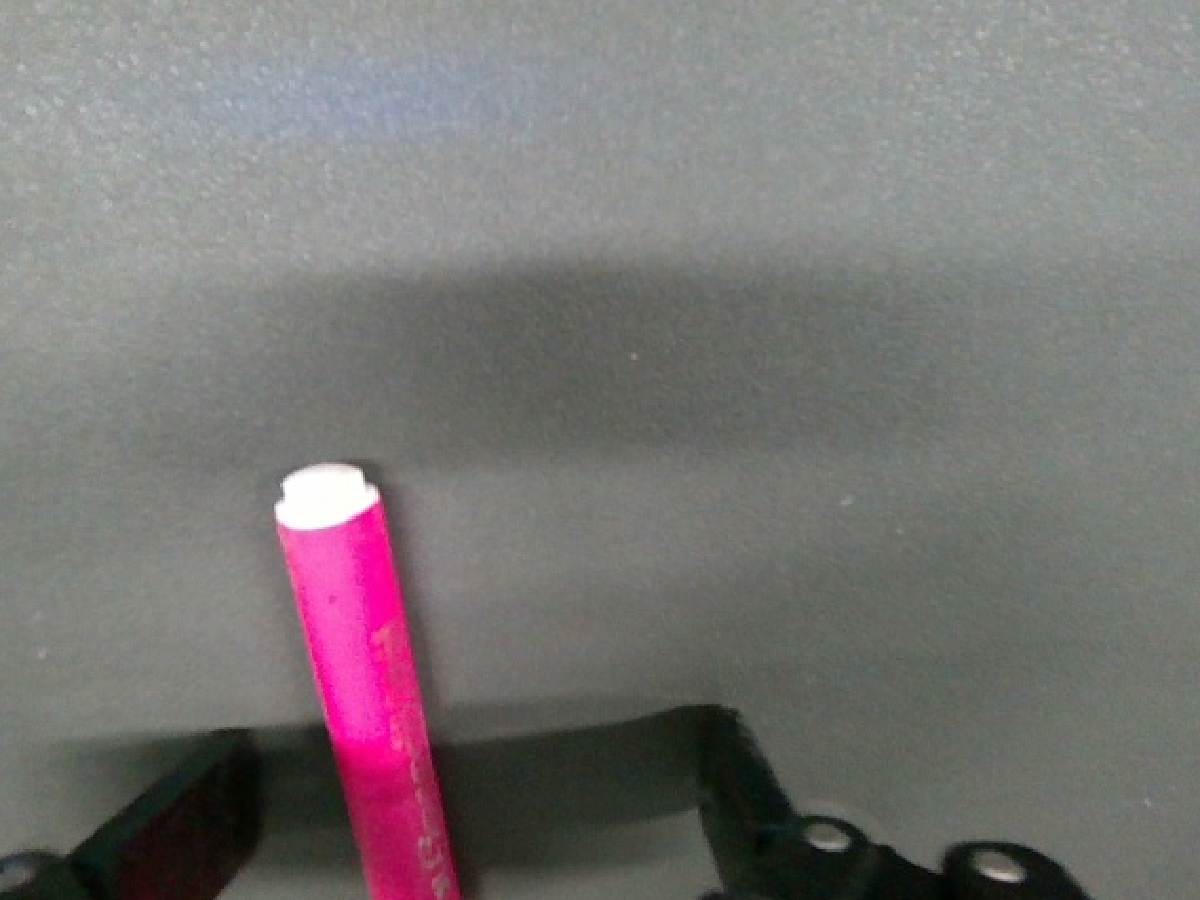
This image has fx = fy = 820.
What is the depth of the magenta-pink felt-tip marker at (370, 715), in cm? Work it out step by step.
Actual size ≈ 1.5 cm
Endpoints: (325, 725), (422, 705)
Size in the image = sqrt((422 - 325)^2 + (725 - 705)^2) = 99 px
Distance from the camera = focal length * actual size / size in the image = 820 * 1.5 / 99 = 12.4 cm
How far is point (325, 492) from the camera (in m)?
0.12
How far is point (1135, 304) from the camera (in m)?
0.12
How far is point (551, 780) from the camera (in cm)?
14.1
